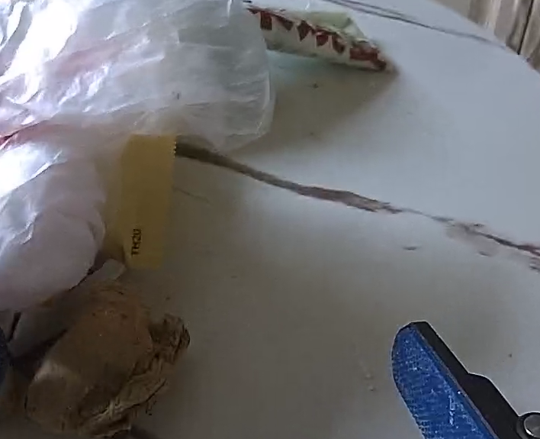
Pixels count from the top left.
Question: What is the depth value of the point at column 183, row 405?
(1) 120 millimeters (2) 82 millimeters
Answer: (1)

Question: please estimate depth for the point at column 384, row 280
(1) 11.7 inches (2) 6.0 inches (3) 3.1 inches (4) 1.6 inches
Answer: (2)

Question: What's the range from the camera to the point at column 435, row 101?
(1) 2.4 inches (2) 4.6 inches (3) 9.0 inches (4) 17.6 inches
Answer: (3)

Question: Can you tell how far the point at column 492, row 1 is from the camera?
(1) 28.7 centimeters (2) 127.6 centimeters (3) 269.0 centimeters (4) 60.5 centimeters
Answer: (4)

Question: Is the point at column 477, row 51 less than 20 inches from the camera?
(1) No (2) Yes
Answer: (2)

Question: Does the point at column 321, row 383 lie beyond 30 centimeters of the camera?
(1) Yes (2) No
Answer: (2)

